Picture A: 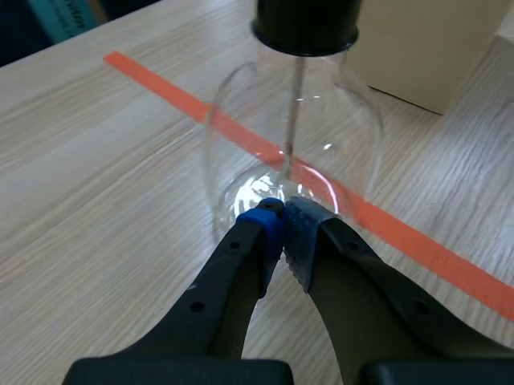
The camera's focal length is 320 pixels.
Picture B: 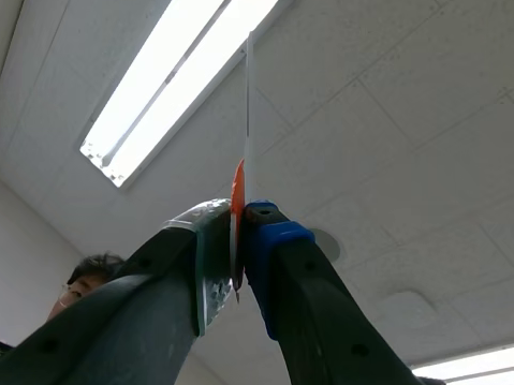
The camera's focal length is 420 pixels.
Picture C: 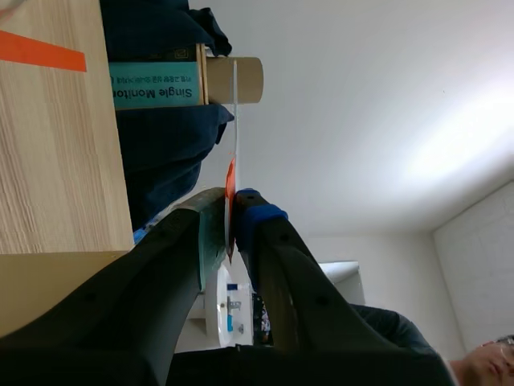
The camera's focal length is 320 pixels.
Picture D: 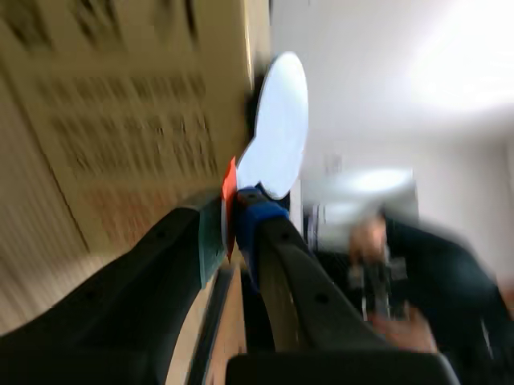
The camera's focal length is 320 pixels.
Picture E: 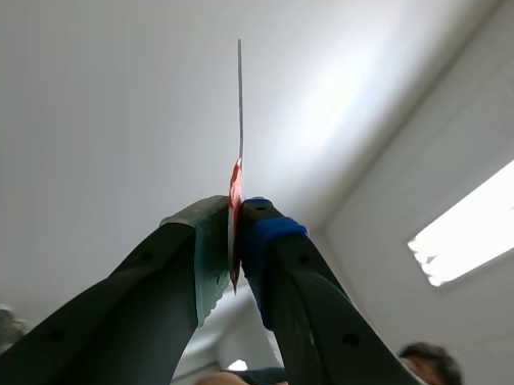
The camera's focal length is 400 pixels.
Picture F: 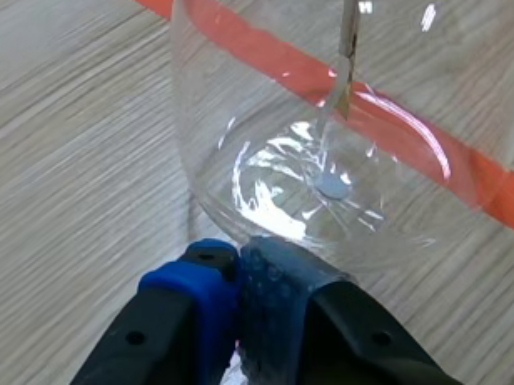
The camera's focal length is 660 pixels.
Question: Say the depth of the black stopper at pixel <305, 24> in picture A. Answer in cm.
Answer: 10.2 centimeters

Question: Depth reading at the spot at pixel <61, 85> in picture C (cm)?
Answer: 28.8 centimeters

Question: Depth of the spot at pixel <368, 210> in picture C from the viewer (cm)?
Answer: 206.5 centimeters

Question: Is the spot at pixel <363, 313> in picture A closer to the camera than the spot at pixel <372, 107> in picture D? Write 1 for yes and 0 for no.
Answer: 1

